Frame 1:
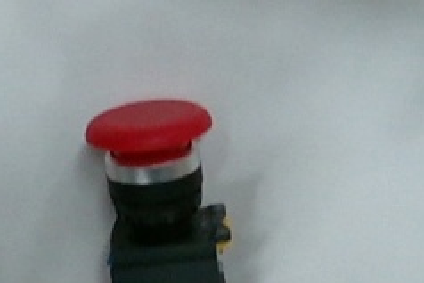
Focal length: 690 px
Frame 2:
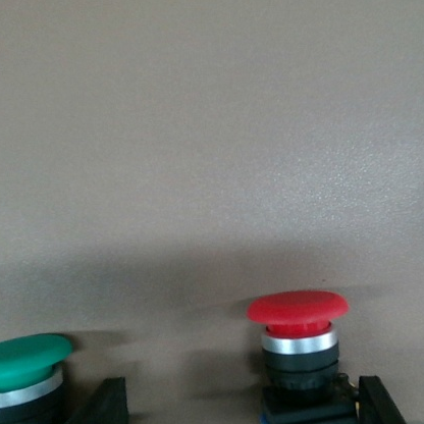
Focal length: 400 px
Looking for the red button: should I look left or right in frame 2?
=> right
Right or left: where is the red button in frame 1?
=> left
